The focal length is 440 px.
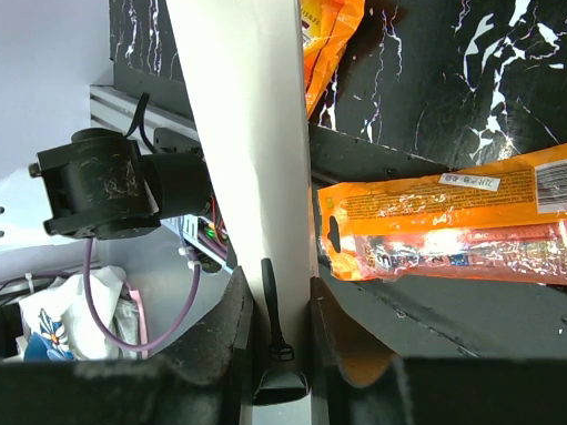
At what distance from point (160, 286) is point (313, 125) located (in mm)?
343

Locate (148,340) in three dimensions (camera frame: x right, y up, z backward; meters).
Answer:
(-0.198, -0.187, -0.628)

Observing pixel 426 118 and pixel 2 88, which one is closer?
pixel 426 118

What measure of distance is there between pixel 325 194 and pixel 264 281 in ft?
0.70

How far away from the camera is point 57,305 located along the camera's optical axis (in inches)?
22.97

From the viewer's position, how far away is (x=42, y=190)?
13.18 inches

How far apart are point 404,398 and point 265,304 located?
8.3 centimetres

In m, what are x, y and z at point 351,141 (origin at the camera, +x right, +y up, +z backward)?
(0.049, 0.051, -0.317)

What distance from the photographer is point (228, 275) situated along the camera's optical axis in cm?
44.9

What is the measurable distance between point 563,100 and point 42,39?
0.60 meters

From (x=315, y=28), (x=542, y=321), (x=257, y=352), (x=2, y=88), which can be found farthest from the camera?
(x=2, y=88)

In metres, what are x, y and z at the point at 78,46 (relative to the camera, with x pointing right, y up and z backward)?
(-0.279, 0.226, -0.599)

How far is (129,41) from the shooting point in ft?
1.75

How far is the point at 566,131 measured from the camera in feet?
0.70

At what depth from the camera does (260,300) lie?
118 millimetres

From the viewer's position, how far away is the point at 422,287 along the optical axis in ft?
0.93

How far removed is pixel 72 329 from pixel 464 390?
64.6 centimetres

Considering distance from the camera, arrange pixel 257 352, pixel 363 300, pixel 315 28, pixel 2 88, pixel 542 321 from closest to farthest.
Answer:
pixel 257 352
pixel 542 321
pixel 315 28
pixel 363 300
pixel 2 88

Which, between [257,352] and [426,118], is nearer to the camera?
[257,352]

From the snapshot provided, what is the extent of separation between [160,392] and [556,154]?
0.23 metres

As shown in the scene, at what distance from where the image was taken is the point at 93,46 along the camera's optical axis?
0.61 m

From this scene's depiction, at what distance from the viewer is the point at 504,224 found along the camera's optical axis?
0.22m

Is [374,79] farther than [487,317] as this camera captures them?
Yes
